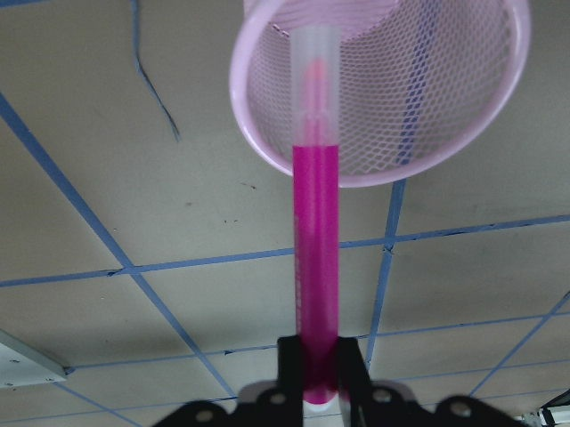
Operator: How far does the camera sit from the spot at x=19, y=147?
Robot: The depth is 25.9 centimetres.
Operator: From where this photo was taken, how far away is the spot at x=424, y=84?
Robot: 17.1 centimetres from the camera.
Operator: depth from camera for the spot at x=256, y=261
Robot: Depth: 39.1 centimetres.
